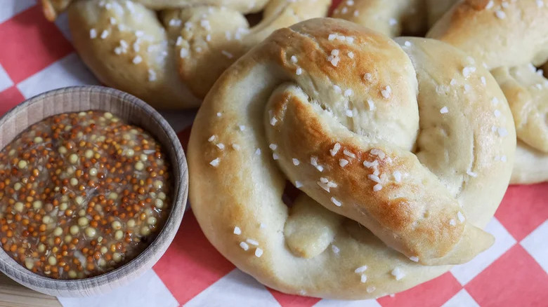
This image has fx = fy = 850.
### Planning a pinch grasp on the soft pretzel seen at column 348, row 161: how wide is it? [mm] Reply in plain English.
Best guess: 115 mm.

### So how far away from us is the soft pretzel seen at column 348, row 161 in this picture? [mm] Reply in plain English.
Close to 285 mm.

